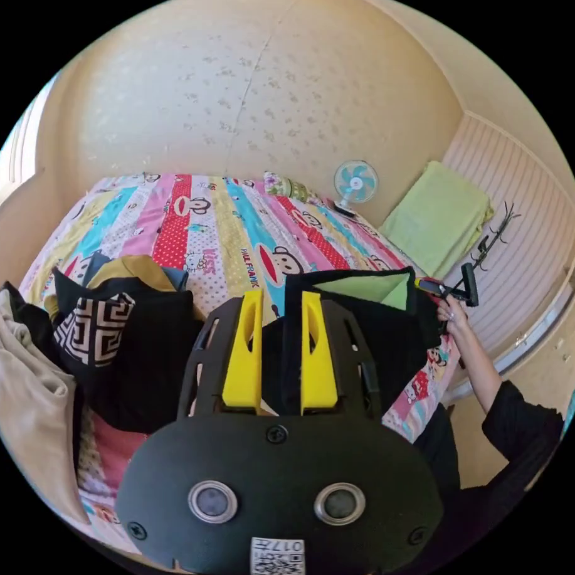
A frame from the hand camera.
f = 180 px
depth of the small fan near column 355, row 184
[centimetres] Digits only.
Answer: 142.0
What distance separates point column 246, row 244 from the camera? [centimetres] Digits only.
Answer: 72.5
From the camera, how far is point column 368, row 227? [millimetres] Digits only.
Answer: 1600
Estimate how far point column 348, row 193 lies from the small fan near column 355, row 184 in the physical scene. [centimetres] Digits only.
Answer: 11.9
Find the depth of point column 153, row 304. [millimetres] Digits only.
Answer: 281
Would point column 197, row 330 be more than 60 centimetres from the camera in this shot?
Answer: No
